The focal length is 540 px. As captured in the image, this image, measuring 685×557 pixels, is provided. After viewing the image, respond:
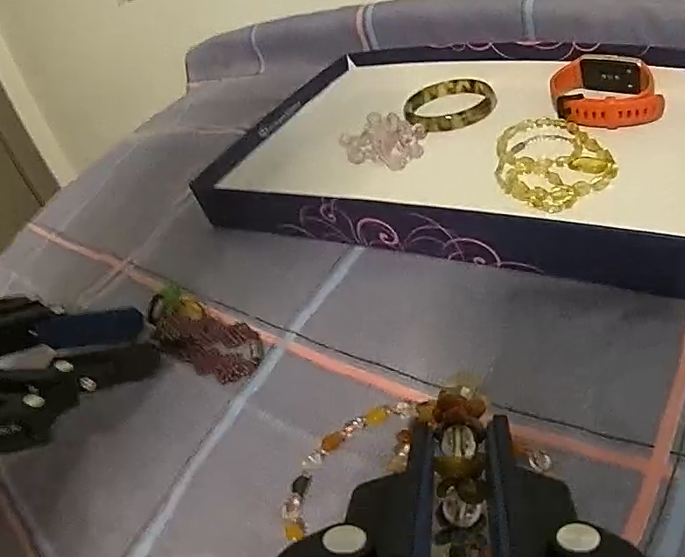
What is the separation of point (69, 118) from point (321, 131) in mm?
1102

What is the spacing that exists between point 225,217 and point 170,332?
0.089 m

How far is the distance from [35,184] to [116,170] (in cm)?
109.8

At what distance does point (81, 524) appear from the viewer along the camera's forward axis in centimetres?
20.9

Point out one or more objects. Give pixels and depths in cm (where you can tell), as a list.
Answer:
- maroon bead bracelet (209, 346)
- dark box (454, 236): 22.8 cm
- multicoloured bead necklace (458, 462)

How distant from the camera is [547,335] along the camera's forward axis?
0.631ft

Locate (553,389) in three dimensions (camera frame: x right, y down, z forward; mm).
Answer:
(73, 39, 175)

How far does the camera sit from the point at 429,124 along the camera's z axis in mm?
328

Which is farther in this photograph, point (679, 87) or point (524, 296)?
point (679, 87)

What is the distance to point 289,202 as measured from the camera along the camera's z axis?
0.280 metres

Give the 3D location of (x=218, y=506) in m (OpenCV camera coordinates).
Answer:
(-0.051, 0.086, 0.192)

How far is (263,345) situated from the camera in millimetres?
247

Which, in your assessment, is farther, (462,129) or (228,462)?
(462,129)

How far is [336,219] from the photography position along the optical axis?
267 millimetres

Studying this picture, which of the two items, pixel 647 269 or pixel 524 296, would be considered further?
pixel 524 296

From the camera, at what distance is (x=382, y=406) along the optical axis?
0.653 feet

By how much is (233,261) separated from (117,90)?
82.6cm

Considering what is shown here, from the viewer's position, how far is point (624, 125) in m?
0.269
